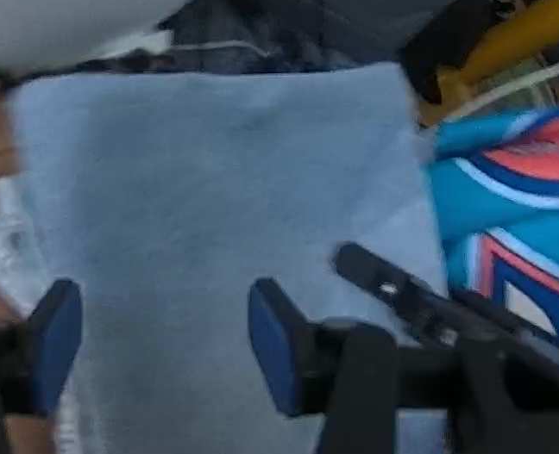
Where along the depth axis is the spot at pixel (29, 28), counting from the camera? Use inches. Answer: 13.5 in or so.
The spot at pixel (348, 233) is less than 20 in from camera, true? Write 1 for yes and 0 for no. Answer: 1
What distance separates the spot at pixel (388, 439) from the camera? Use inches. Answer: Roughly 2.9 in.
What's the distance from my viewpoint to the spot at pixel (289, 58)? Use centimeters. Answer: It's about 67.3 cm away.
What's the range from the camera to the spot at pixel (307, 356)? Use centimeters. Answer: Maybe 10.8 cm.
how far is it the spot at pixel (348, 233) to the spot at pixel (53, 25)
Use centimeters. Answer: The distance is about 21.1 cm.
